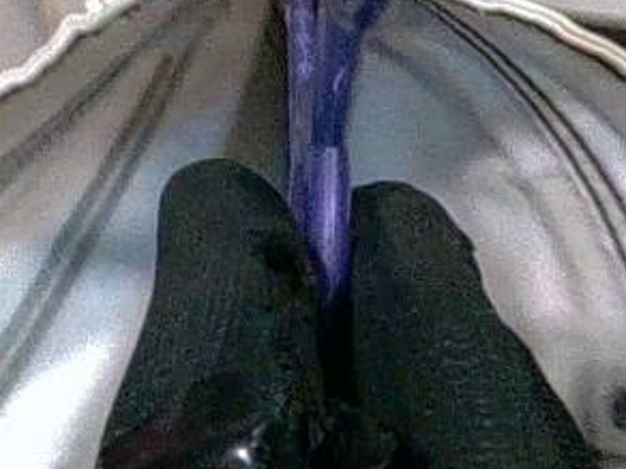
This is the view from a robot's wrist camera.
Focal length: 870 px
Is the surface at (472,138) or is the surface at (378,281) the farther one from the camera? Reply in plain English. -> That's the surface at (472,138).
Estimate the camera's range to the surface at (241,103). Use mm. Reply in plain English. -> Its depth is about 116 mm.
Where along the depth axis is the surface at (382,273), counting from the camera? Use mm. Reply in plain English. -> 78 mm.
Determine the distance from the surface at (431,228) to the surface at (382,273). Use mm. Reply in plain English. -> Around 9 mm, point to point.
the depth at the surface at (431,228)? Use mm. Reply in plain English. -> I'd estimate 84 mm.
